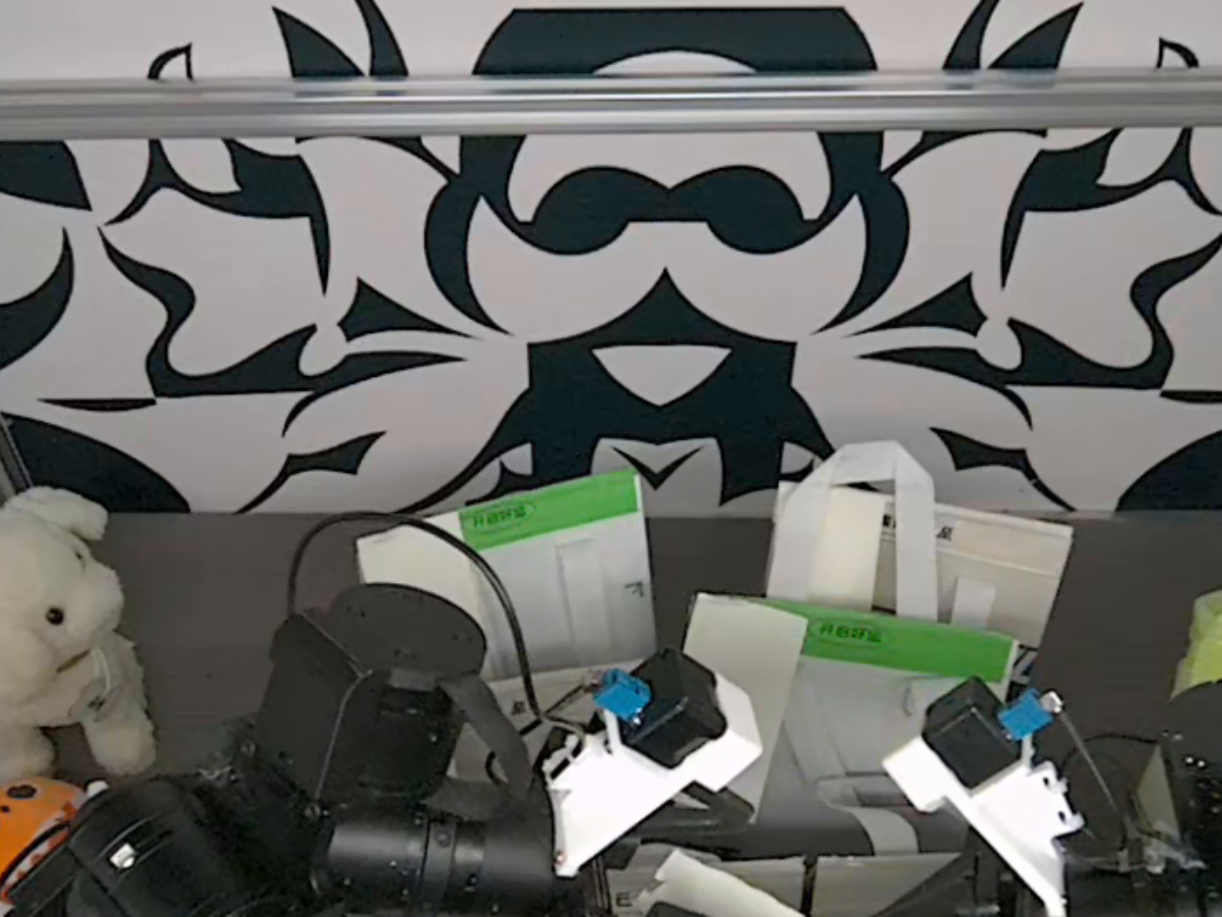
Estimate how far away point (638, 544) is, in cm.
93.0
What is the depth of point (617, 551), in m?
0.93
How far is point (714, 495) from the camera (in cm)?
125.7
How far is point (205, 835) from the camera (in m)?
0.45
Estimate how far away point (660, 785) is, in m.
0.48
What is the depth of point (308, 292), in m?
1.10
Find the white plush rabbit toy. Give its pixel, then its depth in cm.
(42, 605), 92.9 cm
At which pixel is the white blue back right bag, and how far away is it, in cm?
(858, 526), 89.4 cm
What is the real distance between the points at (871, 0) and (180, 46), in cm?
49.1
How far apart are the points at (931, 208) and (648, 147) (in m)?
0.23
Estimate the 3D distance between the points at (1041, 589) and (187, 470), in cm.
78.3
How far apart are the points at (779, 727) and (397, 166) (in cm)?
53.3
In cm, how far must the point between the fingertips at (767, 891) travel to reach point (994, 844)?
10.1
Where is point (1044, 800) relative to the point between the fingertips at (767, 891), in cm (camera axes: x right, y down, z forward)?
10.4, -4.4, -4.3
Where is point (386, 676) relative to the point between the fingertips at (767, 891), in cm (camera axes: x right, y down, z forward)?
-14.1, -9.4, -13.4
